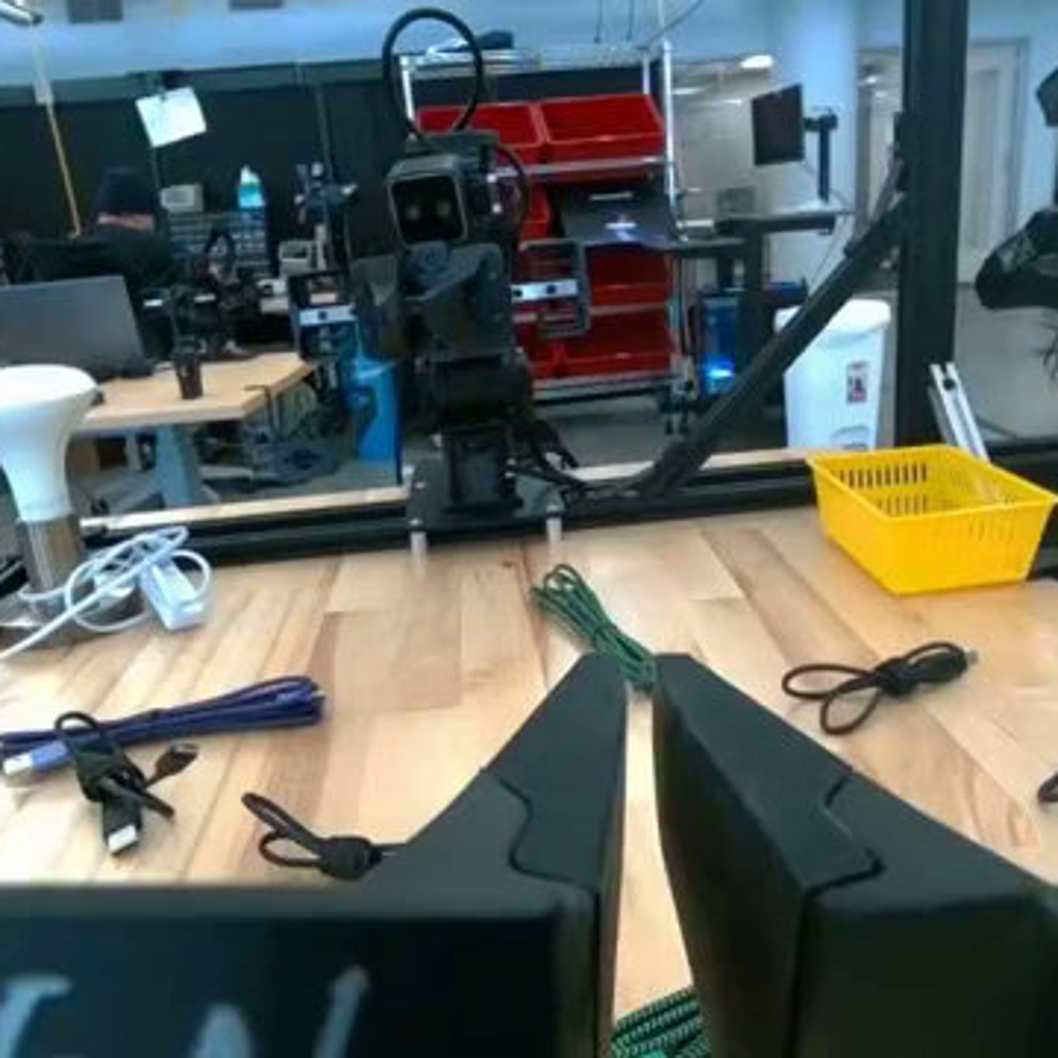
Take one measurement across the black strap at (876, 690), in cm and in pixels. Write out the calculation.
True size ≈ 8.3 cm
Opposite edges: (809, 702), (962, 675)
Size in pixels = √((962 - 809)² + (702 - 675)²) = 155 px
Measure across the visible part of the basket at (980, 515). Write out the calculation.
True size ≈ 14.8 cm
Opposite edges: (823, 528), (1049, 510)
Size in pixels = √((1049 - 823)² + (528 - 510)²) = 227 px
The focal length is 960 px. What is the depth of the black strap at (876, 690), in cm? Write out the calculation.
Distance from the camera = focal length · true size / size in pixels = 960 · 8.3 / 155 = 51.4 cm
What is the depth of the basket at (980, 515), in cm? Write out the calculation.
Distance from the camera = focal length · true size / size in pixels = 960 · 14.8 / 227 = 62.6 cm
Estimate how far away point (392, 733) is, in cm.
48.9
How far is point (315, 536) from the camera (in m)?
0.76
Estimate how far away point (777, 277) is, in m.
3.67
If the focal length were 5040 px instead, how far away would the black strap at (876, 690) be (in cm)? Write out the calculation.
Distance from the camera = focal length · true size / size in pixels = 5040 · 8.3 / 155 = 269.9 cm
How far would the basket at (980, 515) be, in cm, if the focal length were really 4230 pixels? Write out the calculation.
Distance from the camera = focal length · true size / size in pixels = 4230 · 14.8 / 227 = 275.8 cm
